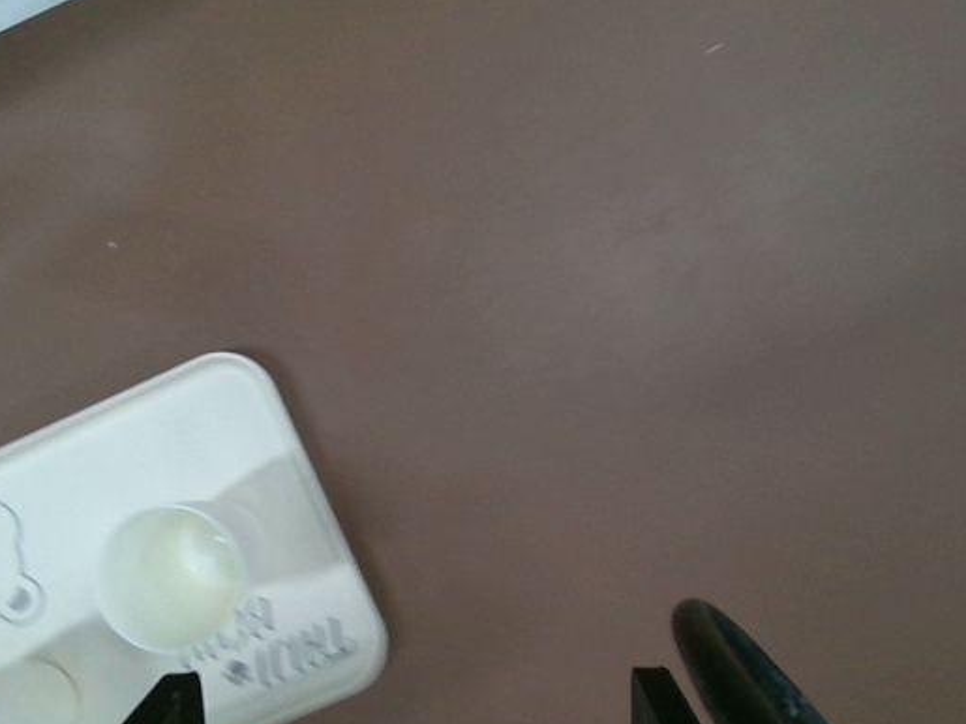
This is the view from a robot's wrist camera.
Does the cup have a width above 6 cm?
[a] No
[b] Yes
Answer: [b]
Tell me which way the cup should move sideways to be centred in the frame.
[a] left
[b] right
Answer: [b]
